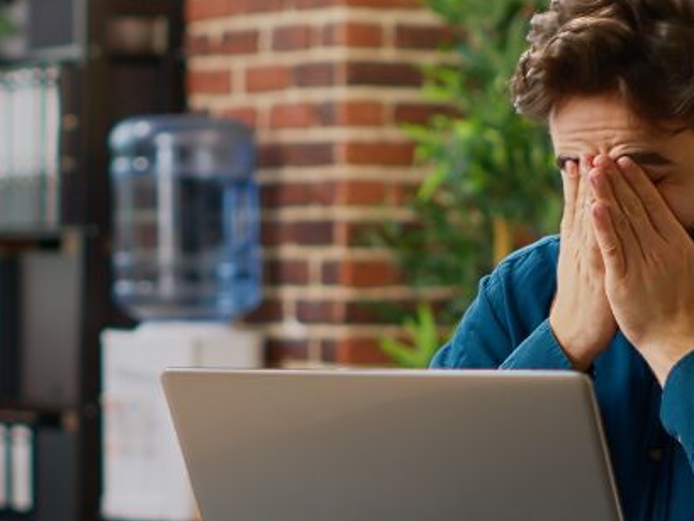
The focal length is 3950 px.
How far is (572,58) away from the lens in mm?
3646

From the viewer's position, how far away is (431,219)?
7531mm

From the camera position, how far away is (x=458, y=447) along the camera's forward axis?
9.77 feet

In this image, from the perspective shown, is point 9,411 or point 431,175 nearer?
point 431,175

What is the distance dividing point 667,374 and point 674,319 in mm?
64

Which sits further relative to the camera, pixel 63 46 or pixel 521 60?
pixel 63 46

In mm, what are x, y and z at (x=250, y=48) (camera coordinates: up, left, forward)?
(425, 194, 7915)

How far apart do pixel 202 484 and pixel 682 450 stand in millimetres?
675

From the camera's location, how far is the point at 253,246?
7857mm

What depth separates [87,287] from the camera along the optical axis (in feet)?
26.7

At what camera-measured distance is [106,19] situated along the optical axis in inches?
321

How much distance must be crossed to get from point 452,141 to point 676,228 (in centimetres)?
363

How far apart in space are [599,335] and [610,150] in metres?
0.18

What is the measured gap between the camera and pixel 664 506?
3681 millimetres

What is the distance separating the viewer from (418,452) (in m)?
3.00

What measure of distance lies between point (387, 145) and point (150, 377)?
68 cm

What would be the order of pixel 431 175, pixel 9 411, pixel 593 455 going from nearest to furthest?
pixel 593 455 → pixel 431 175 → pixel 9 411

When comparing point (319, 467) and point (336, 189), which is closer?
point (319, 467)

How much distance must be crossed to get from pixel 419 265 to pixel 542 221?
1.14 ft

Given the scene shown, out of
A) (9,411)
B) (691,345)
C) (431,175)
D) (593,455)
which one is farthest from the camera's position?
(9,411)

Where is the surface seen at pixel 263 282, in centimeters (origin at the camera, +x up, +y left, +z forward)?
(-4, 17, 785)

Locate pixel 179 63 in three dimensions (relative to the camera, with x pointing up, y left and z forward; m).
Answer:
(0.41, 0.35, 8.31)

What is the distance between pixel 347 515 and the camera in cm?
307
